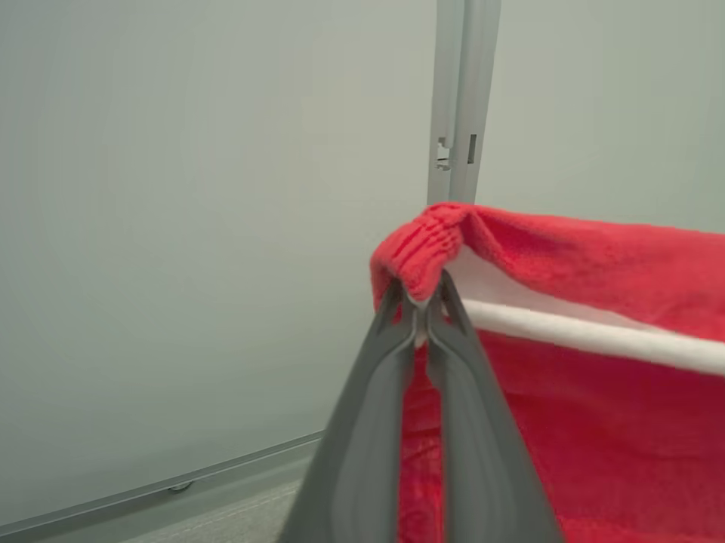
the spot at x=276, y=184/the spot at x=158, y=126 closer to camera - The spot at x=158, y=126.
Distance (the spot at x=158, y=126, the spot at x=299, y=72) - 4.5 inches.
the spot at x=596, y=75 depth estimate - 15.6 inches.
